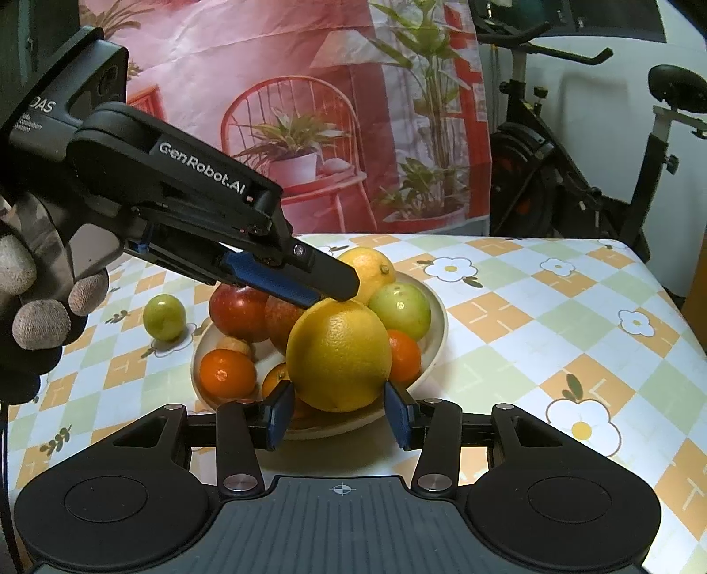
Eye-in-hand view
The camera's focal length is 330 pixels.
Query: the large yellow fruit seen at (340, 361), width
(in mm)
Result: That'd be about 51 millimeters.
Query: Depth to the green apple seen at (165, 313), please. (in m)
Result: Roughly 0.292 meters.
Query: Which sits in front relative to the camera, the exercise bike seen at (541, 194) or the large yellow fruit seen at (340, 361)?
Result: Pretty sure it's the large yellow fruit.
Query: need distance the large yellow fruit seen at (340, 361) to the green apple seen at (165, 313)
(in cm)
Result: About 22.3 centimeters.
